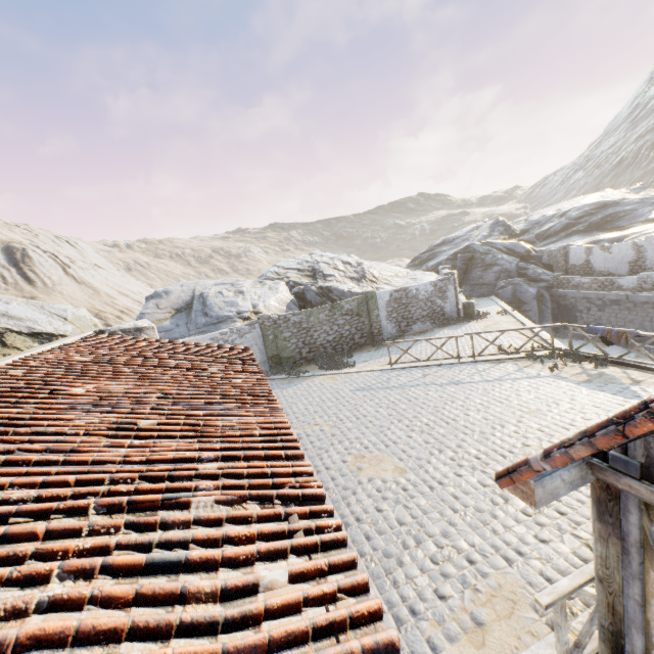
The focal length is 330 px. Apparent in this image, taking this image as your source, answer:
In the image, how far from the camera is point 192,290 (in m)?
22.3

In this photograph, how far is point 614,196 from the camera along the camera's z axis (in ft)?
109

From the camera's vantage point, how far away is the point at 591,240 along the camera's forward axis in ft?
91.1

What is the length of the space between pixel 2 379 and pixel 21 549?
3921 mm

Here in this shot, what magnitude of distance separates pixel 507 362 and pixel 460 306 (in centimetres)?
917

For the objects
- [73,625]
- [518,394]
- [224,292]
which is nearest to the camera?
[73,625]

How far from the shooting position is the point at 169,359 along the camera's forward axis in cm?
720

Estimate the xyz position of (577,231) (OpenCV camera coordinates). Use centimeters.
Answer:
(2427, -924, 3164)

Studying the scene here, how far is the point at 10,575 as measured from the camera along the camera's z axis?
1771 millimetres

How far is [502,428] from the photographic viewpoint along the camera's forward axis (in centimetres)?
873

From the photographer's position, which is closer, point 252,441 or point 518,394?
point 252,441

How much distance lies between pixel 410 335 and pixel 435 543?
15.0 metres

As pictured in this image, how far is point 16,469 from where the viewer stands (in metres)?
2.66

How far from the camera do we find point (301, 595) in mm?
1882

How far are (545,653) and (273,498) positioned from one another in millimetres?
4128

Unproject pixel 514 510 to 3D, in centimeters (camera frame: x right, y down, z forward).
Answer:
(350, 342, 611)

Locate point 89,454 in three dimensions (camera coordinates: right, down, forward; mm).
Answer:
(-2200, 1178, 3027)

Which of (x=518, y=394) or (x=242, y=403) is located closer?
(x=242, y=403)

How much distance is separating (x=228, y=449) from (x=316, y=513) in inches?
49.9

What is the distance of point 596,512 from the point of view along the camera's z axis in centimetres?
301

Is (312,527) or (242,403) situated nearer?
(312,527)

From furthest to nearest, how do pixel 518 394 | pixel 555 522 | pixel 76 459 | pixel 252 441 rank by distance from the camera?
1. pixel 518 394
2. pixel 555 522
3. pixel 252 441
4. pixel 76 459

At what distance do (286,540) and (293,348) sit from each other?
52.6 feet
